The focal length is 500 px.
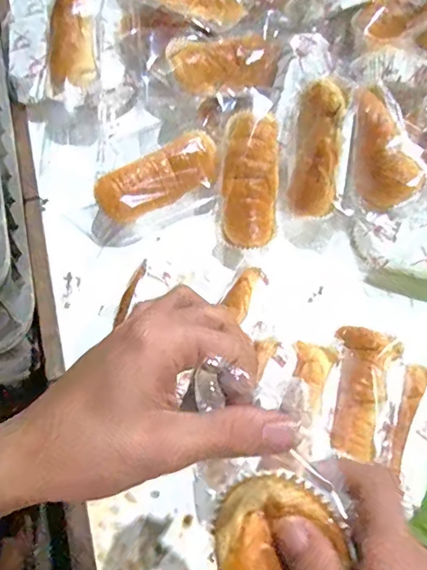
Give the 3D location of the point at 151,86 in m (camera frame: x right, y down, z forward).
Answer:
(-0.071, -0.226, 0.570)

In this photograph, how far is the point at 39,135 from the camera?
588 mm

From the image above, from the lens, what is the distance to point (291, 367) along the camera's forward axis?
43.9 centimetres

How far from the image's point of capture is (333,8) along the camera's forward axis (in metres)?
0.545

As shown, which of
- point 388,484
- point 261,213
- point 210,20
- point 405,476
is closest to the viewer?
point 388,484

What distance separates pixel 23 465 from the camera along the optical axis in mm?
204

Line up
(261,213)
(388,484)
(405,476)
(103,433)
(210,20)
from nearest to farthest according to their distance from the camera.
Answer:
(103,433) < (388,484) < (405,476) < (261,213) < (210,20)

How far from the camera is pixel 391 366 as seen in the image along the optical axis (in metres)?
0.450

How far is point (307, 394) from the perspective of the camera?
43.2 cm

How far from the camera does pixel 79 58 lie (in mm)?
552

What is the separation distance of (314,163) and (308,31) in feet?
0.501

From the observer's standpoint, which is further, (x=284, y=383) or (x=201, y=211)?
(x=201, y=211)

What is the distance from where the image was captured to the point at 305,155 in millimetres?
536

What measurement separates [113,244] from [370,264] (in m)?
0.281

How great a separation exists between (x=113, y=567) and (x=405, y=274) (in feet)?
1.303

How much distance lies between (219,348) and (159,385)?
34mm

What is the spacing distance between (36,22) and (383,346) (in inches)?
22.08

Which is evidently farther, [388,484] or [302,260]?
[302,260]

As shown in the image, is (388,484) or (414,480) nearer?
(388,484)

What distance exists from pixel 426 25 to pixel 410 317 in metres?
0.365

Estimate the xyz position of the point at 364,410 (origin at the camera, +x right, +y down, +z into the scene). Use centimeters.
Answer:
(13.1, 10.9, 43.7)

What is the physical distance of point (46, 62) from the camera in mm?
575

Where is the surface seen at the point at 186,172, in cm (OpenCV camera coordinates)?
(-2.9, -12.1, 54.0)
